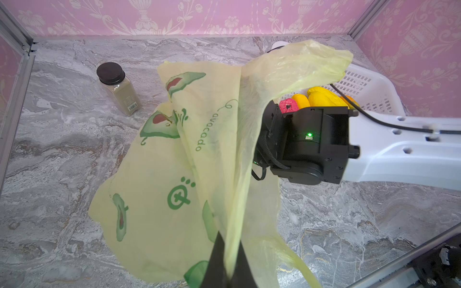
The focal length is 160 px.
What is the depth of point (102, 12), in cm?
45.0
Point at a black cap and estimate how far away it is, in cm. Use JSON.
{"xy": [109, 71], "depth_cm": 30.0}
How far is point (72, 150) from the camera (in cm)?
33.2
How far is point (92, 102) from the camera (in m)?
0.382
